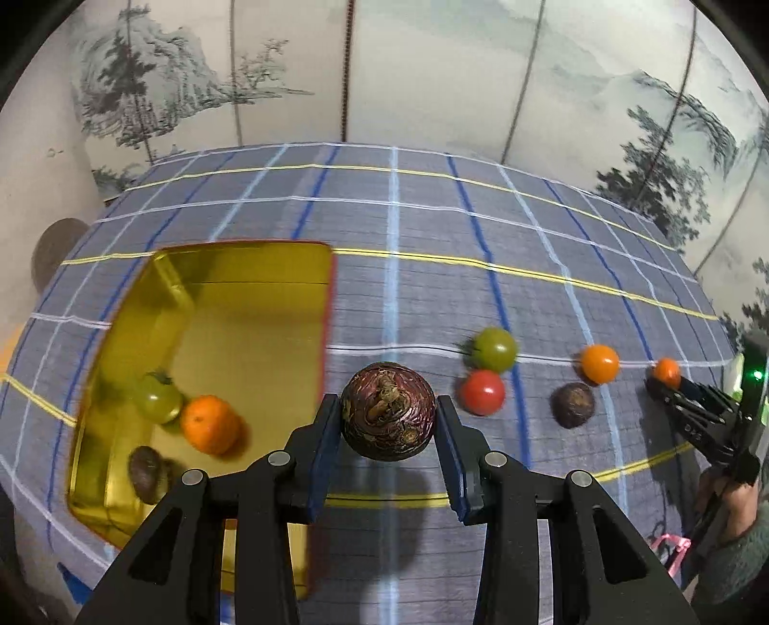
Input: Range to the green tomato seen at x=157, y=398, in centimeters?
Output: about 15.0 centimeters
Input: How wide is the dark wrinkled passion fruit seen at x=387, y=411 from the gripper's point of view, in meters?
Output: about 0.035 meters
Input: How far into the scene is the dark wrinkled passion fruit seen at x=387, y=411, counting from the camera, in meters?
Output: about 0.099 meters
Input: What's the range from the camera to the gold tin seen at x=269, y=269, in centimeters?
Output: about 23.8 centimeters
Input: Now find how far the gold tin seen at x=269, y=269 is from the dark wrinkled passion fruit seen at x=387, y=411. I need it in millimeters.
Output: about 189 millimeters
